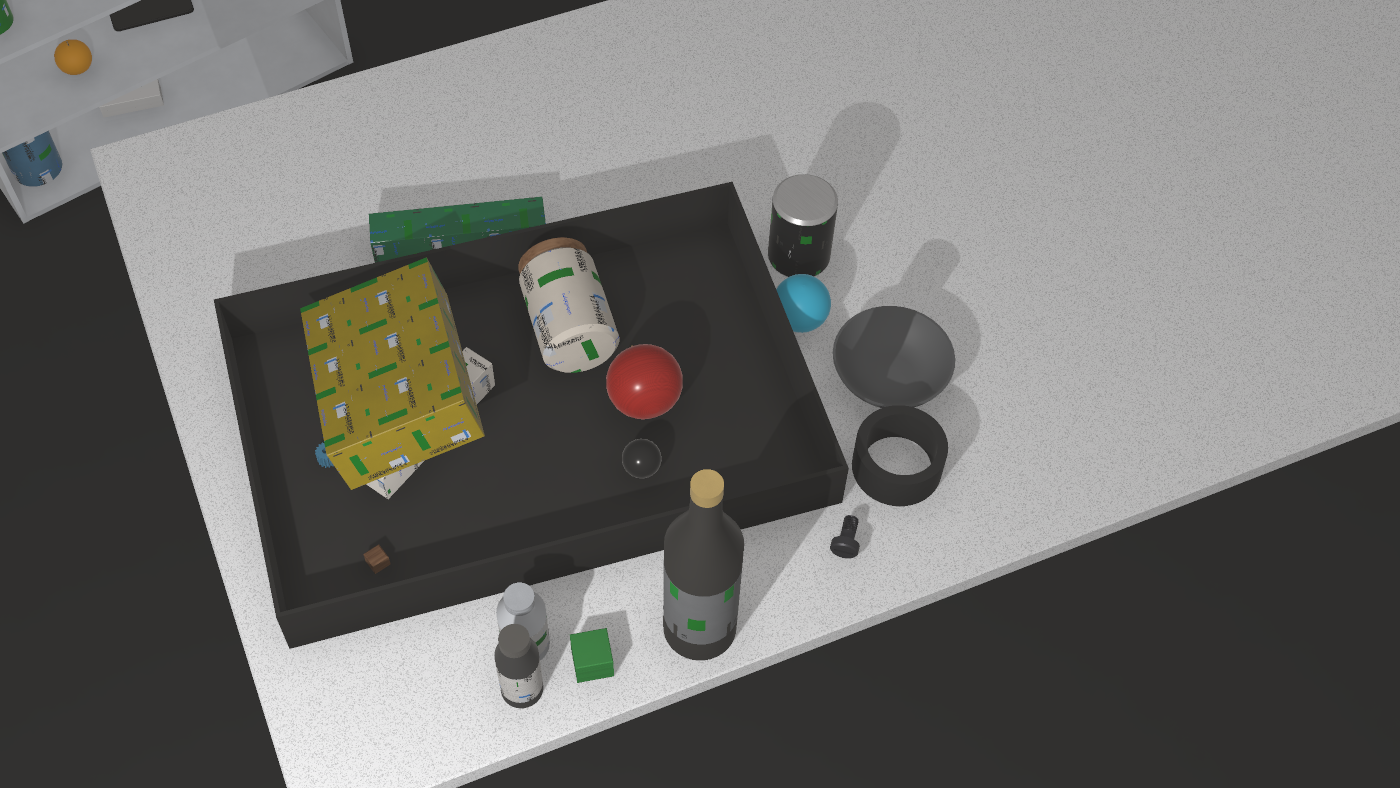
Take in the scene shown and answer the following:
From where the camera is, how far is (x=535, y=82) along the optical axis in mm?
2206

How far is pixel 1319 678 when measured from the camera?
2712 millimetres

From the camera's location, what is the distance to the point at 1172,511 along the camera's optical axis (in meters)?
2.864

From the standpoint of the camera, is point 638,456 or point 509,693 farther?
point 638,456

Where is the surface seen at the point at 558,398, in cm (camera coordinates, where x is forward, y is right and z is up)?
(195.2, -15.8, -0.5)

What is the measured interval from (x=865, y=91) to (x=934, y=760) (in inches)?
40.60

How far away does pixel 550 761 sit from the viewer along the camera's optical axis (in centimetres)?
261.3

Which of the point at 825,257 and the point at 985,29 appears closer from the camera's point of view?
the point at 825,257

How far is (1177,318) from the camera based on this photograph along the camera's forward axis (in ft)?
6.669

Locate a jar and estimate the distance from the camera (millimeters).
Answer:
(567, 305), 1914 millimeters

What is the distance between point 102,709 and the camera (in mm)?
2641

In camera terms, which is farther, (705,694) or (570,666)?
(705,694)

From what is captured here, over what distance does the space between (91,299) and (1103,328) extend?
1836 millimetres

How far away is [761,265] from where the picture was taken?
1.970 m

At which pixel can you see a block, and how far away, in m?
[376,559], 1.819 m

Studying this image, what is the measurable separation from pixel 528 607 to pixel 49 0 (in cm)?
174.6

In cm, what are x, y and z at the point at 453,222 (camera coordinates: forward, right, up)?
(203.2, -28.6, 19.9)

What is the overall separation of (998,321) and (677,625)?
562 mm

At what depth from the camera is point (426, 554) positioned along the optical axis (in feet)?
6.053
